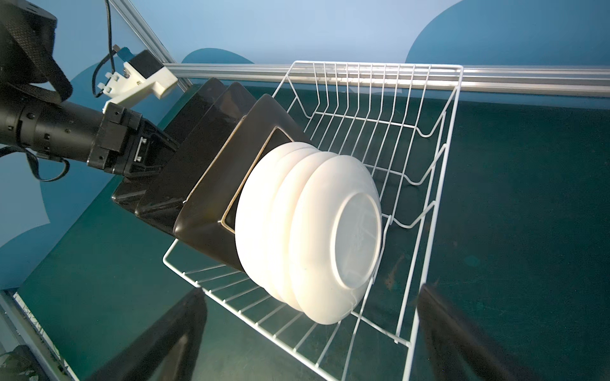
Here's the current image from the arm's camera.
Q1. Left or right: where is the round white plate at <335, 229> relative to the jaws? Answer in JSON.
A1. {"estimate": "right"}

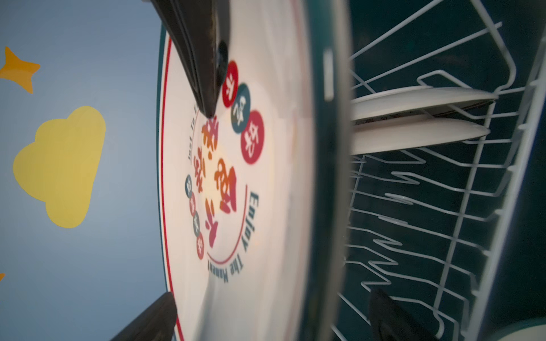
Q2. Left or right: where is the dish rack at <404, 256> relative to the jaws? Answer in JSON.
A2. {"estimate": "right"}

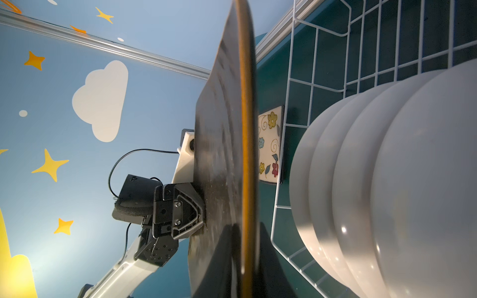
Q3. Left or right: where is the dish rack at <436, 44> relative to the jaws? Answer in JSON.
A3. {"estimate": "right"}

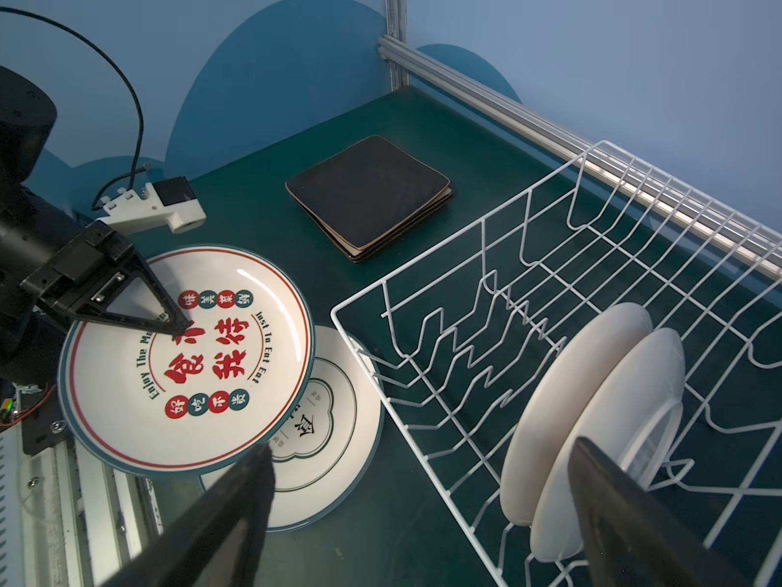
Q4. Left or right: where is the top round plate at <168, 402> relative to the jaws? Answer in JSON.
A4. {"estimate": "left"}

